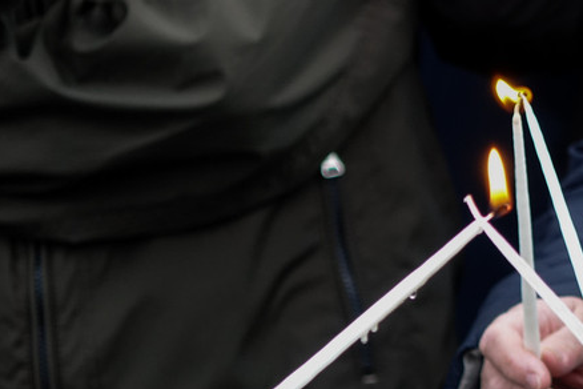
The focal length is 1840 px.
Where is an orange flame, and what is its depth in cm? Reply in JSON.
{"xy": [498, 184], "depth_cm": 84.5}
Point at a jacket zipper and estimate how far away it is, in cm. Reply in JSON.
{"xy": [345, 264], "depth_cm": 112.0}
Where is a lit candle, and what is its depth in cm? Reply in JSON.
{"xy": [344, 340], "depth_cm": 78.0}
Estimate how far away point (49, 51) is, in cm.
101.3
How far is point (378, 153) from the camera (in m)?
1.125
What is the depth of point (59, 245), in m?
1.039
